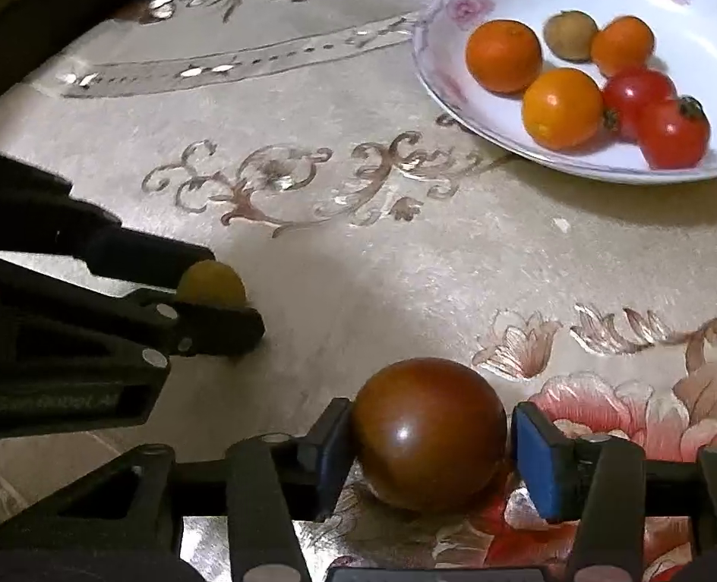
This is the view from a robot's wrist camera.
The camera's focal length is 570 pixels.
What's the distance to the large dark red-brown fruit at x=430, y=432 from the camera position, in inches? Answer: About 4.7 inches
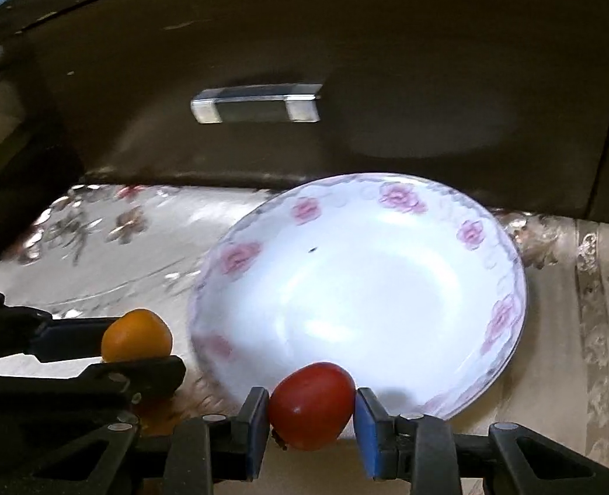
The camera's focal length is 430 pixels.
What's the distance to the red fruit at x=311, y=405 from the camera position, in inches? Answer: About 5.0 inches
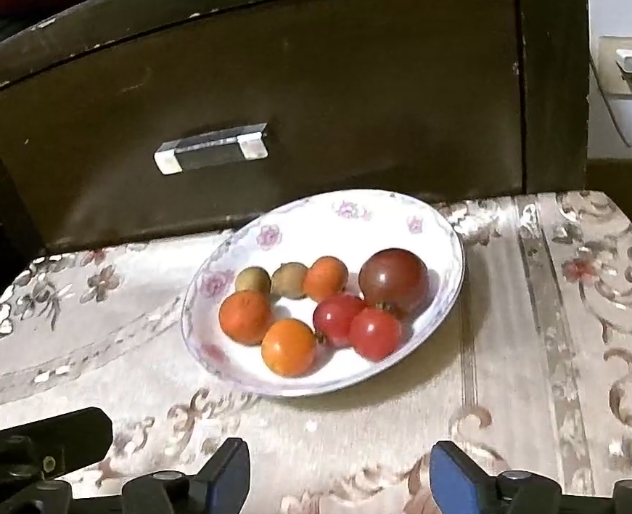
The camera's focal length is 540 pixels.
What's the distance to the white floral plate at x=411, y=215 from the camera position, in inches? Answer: About 14.4 inches
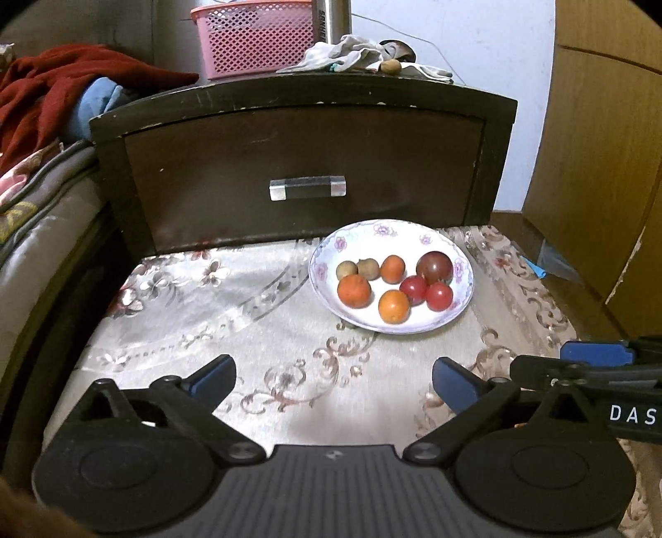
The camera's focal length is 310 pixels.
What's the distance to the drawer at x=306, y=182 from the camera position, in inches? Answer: About 13.7 inches
